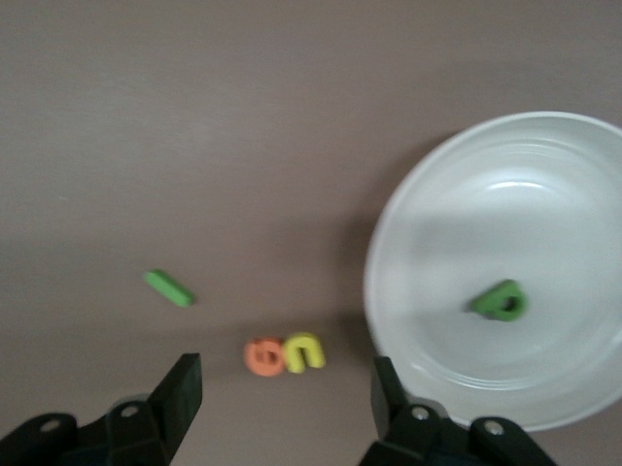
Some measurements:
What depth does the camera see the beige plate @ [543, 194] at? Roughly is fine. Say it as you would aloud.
twenty-four centimetres
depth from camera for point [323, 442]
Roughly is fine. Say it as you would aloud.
twenty-seven centimetres
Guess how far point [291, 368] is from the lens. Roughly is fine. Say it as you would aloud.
twenty-five centimetres
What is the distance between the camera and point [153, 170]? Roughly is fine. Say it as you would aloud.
twenty-four centimetres
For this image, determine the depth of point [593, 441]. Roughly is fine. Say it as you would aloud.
twenty-seven centimetres
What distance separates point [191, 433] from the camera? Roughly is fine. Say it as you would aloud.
twenty-seven centimetres
